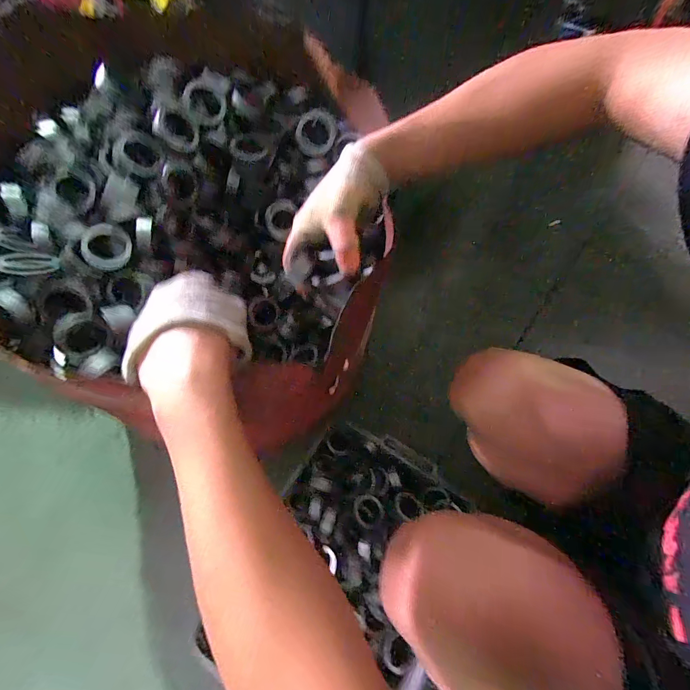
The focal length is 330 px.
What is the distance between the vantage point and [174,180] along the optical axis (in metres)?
0.450

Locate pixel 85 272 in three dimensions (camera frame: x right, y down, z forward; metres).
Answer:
(-0.311, -0.087, 0.397)

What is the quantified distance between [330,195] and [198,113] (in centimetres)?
29.2

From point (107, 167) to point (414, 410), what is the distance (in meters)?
0.593

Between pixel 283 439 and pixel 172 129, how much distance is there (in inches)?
19.44

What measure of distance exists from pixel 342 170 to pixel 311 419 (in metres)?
0.429

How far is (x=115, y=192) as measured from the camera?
429mm

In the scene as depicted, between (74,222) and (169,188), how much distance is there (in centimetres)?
12.1

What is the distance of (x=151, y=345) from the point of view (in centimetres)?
22.7

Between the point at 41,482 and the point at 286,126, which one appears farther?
the point at 41,482

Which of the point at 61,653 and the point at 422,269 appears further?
the point at 61,653

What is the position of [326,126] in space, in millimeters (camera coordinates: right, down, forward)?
(-26, -313, 474)

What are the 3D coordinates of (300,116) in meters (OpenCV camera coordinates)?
(-0.063, -0.327, 0.472)

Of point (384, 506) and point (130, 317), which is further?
point (384, 506)

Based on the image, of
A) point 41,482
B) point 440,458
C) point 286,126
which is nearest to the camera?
point 286,126

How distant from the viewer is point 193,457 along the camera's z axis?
20.1cm

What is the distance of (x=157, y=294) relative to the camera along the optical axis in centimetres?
25.2

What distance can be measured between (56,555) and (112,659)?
26.5 cm

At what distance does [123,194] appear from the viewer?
1.398ft

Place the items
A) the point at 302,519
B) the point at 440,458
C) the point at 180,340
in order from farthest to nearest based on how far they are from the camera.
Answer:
the point at 440,458, the point at 302,519, the point at 180,340

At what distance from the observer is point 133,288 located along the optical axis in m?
0.425

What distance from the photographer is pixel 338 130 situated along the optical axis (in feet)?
1.564

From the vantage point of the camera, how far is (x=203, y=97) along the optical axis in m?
0.450
